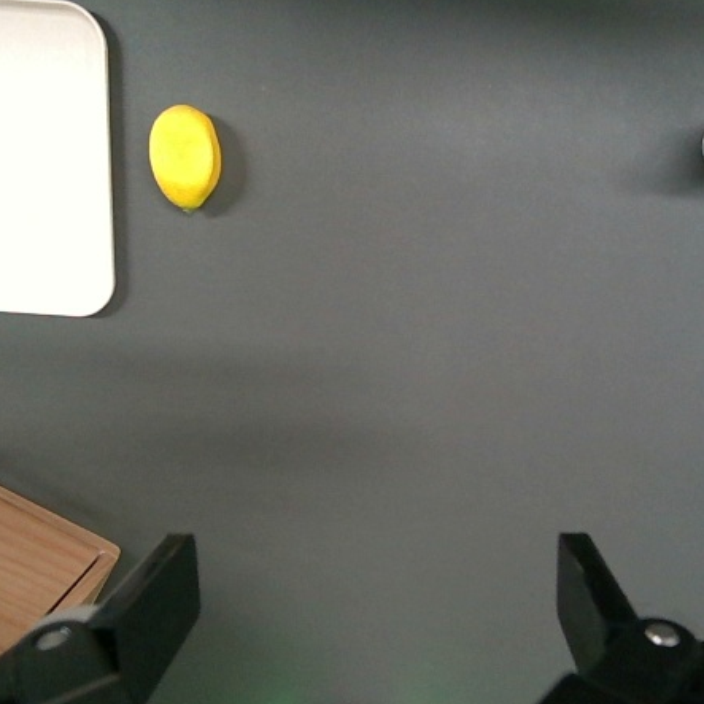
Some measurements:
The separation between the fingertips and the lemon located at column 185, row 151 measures 0.447 meters.
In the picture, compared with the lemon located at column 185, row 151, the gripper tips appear lower.
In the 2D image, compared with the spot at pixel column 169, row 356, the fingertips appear lower.
